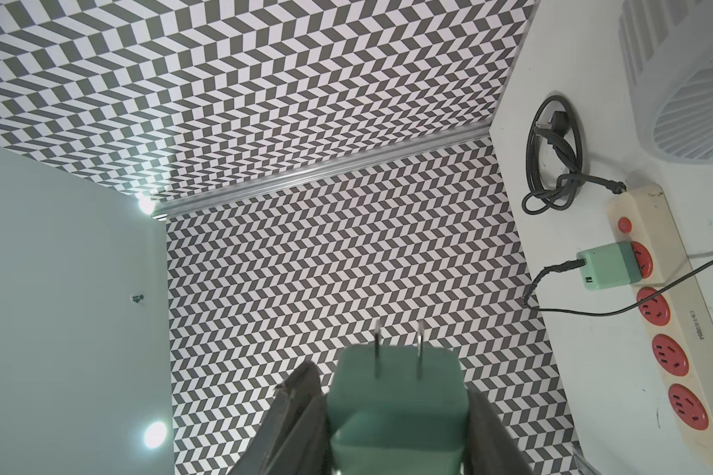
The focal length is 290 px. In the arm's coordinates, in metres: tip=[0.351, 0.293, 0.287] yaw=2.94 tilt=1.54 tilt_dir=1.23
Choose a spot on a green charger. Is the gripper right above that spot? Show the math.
Green charger: at (393, 430)
Going straight down, the gripper lands: right of the picture
Gap right in the picture ≈ -0.015 m
Gap up in the picture ≈ 0.022 m
Picture right, in the arm's axes = (cos(yaw), sin(yaw)) = (cos(2.94), sin(2.94)) = (-0.980, 0.200)
Picture up, in the arm's axes = (-sin(yaw), cos(yaw)) = (-0.200, -0.980)
Move = gap right × picture right + gap up × picture up = -0.015 × (-0.980, 0.200) + 0.022 × (-0.200, -0.980) = (0.010, -0.025) m
New position = tip + move = (0.351, 0.293) + (0.010, -0.025) = (0.361, 0.268) m
Distance to move = √(0.010² + (-0.025)²) = 0.027 m
Lined up (within 0.02 m)? 0.027 ≥ 0.02, so no
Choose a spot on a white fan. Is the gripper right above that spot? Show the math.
White fan: at (707, 56)
Going straight down, the gripper lands: right of the picture
Gap right in the picture ≈ -0.078 m
Gap up in the picture ≈ -0.053 m
Picture right, in the arm's axes = (cos(yaw), sin(yaw)) = (cos(2.94), sin(2.94)) = (-0.980, 0.200)
Picture up, in the arm's axes = (-sin(yaw), cos(yaw)) = (-0.200, -0.980)
Move = gap right × picture right + gap up × picture up = -0.078 × (-0.980, 0.200) + (-0.053) × (-0.200, -0.980) = (0.087, 0.036) m
New position = tip + move = (0.351, 0.293) + (0.087, 0.036) = (0.438, 0.329) m
Distance to move = √(0.087² + 0.036²) = 0.094 m
Lined up (within 0.02 m)? 0.094 ≥ 0.02, so no
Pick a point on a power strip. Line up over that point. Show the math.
Power strip: at (698, 326)
Going straight down, the gripper lands: right of the picture
Gap right in the picture ≈ 0.126 m (measured in the arm's xy plane; from this camera angle, the point appears left of the landing spot)
Gap up in the picture ≈ -0.148 m
Picture right, in the arm's axes = (cos(yaw), sin(yaw)) = (cos(2.94), sin(2.94)) = (-0.980, 0.200)
Picture up, in the arm's axes = (-sin(yaw), cos(yaw)) = (-0.200, -0.980)
Move = gap right × picture right + gap up × picture up = 0.126 × (-0.980, 0.200) + (-0.148) × (-0.200, -0.980) = (-0.094, 0.170) m
New position = tip + move = (0.351, 0.293) + (-0.094, 0.170) = (0.257, 0.463) m
Distance to move = √((-0.094)² + 0.170²) = 0.194 m
Lined up before the move (within 0.02 m)? 0.194 ≥ 0.02, so no
